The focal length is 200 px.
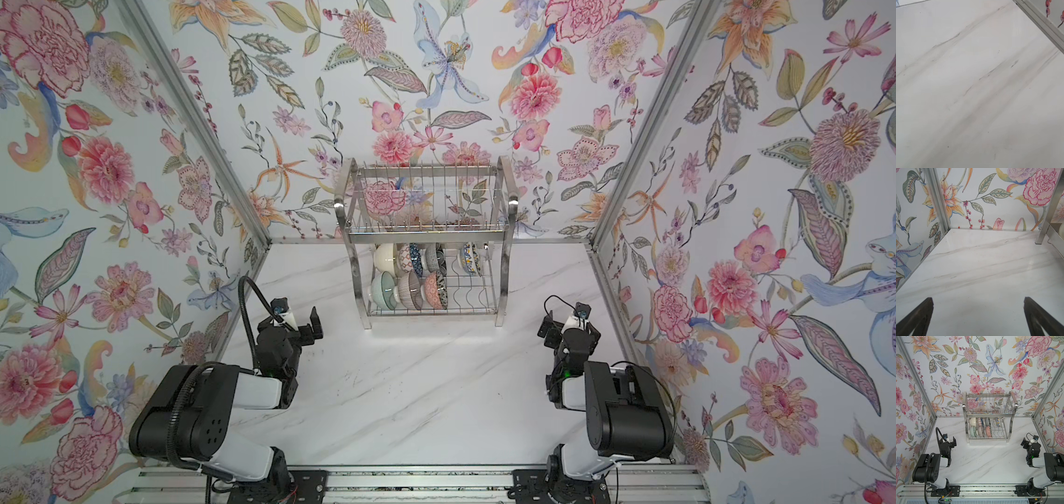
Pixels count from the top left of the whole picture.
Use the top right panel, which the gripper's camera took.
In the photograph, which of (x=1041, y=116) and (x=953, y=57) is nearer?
(x=1041, y=116)

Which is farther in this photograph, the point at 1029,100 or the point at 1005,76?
the point at 1005,76

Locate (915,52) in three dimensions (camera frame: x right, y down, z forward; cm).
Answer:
(-9.6, -4.5, 30.3)

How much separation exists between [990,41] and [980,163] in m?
0.17

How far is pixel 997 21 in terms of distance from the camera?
34.3cm

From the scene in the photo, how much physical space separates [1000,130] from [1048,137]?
0.05 m

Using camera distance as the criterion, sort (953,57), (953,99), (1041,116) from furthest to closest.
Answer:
(953,57) > (953,99) > (1041,116)

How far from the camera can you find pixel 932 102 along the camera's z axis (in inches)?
9.64

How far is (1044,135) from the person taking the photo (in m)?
0.21

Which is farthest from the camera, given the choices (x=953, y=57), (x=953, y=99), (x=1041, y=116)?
(x=953, y=57)

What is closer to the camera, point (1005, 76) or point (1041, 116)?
point (1041, 116)

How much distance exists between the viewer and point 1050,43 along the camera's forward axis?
0.30m

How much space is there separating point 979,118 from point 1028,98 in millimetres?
62

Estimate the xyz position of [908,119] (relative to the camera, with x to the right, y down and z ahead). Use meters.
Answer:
(-0.078, 0.034, 0.233)

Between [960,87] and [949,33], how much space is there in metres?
0.11

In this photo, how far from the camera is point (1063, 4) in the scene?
1.180 feet

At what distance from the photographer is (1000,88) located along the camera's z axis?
0.822 ft

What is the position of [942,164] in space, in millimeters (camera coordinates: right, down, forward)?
(-35, 68, 200)

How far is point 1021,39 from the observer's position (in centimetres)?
30.8

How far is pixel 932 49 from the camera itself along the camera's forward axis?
12.06 inches

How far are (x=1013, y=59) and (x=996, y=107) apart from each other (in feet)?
0.26

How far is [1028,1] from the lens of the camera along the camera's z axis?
18.45 inches

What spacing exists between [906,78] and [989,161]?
0.15m
